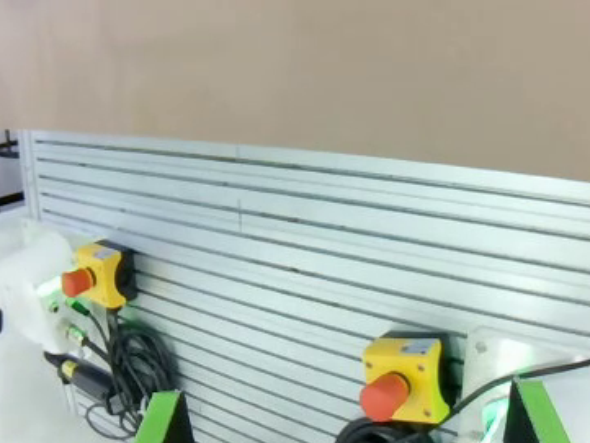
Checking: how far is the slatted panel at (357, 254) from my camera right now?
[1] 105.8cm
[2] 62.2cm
2
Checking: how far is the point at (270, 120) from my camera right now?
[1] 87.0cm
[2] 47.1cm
2
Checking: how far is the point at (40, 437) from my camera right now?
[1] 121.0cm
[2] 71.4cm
1
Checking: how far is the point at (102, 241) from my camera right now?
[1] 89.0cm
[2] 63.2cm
1
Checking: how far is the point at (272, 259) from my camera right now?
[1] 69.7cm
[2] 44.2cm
1
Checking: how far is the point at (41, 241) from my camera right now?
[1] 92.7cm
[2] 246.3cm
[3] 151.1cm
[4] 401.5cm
1
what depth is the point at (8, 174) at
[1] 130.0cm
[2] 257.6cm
2
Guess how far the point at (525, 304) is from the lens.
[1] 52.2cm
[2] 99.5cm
1
